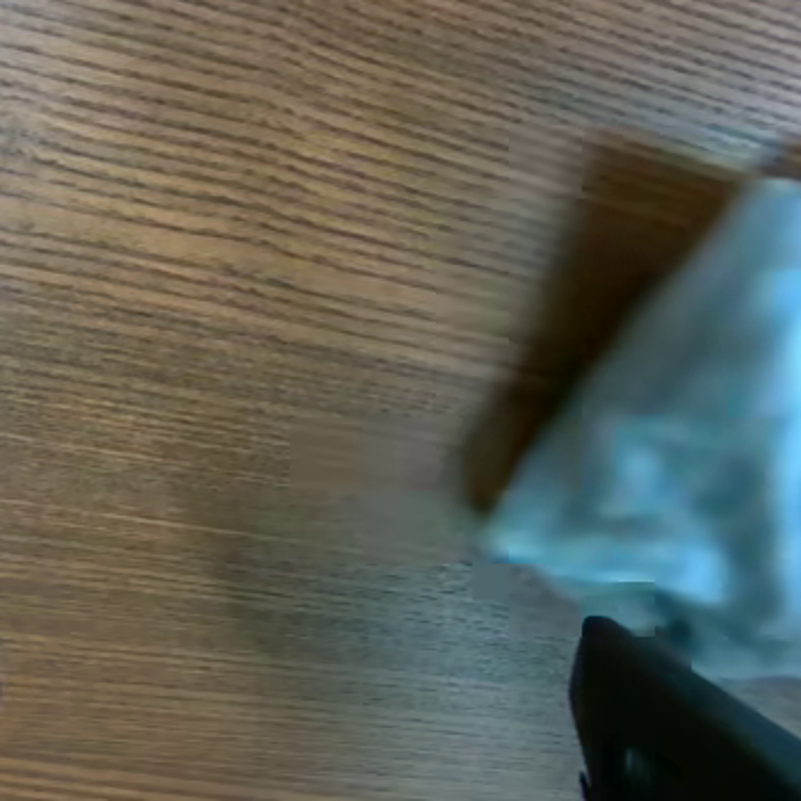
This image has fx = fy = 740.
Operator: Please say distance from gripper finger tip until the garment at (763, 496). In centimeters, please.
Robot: 11.0
